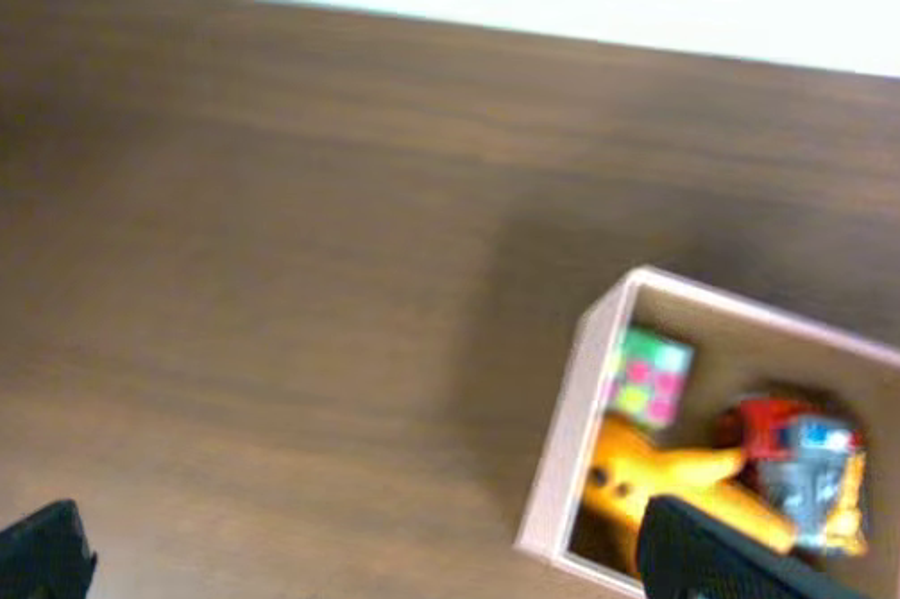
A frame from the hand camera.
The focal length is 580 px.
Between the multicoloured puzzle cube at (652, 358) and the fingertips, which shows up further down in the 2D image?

the fingertips

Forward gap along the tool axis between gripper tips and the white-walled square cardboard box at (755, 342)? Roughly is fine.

around 27cm

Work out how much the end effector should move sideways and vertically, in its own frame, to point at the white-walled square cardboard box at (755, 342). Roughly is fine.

right 26cm, down 11cm

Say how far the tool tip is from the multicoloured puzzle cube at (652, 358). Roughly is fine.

around 35cm

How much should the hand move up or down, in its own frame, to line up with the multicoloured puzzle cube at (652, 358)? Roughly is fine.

down 12cm

